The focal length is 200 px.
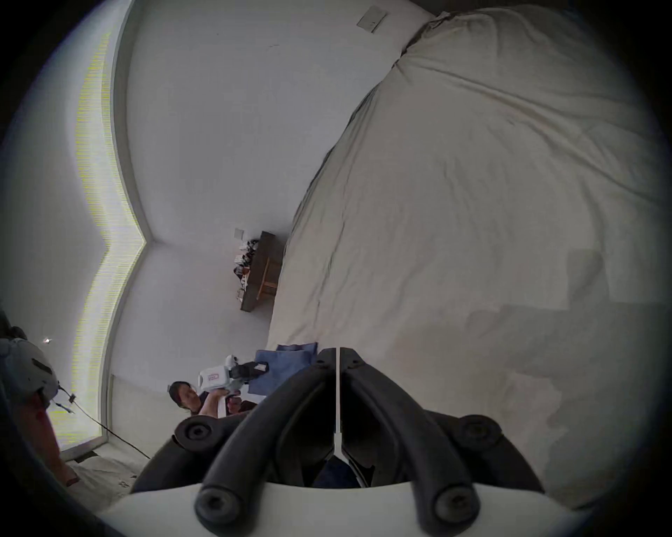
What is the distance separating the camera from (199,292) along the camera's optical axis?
2167 millimetres

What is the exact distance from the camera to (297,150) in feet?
4.07

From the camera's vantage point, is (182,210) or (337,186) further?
(182,210)

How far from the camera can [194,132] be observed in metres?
1.01

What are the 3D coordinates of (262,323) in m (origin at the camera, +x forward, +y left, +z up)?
(2.358, 0.924, -0.692)

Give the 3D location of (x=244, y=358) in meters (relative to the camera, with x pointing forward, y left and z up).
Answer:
(2.085, 1.102, -1.080)

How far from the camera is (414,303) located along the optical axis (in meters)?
0.27

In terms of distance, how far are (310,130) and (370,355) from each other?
134.5cm

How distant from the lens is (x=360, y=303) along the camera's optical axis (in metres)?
0.39

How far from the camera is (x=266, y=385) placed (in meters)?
0.50

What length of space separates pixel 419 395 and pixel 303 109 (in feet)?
4.68

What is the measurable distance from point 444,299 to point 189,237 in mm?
2726

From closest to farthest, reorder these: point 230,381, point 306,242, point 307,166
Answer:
point 230,381
point 306,242
point 307,166

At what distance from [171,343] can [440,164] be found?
281.1 centimetres

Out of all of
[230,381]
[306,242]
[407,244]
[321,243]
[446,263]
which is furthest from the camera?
[306,242]

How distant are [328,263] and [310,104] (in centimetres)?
105.6

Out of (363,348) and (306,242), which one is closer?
(363,348)

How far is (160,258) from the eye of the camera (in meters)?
2.03

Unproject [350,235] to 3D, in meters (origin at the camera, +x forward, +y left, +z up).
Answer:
(0.530, -0.041, 0.089)

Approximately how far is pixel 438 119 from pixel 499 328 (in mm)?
410

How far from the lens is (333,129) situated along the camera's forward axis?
3.625 ft

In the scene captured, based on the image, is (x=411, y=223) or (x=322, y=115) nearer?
(x=411, y=223)

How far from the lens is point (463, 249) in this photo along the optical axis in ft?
0.70
